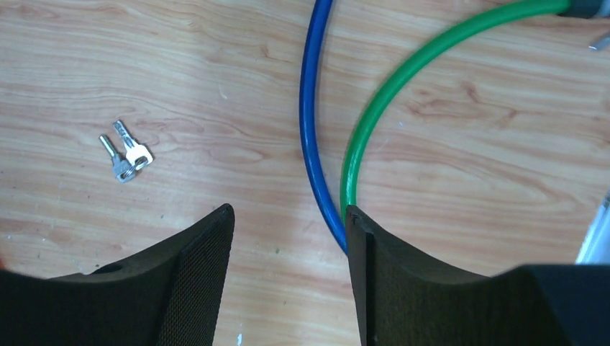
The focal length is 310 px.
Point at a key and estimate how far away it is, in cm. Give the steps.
Location: (138, 155)
Opposite edges: (115, 130), (146, 164)
Apparent size = √((146 − 115)² + (164 − 130)²) = 46 px
True size ≈ 3.6 cm
Distance from the camera = focal length × true size / apparent size = 310 × 3.6 / 46 = 24.3 cm
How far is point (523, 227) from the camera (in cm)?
26.8
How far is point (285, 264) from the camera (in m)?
0.276
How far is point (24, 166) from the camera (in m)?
0.252
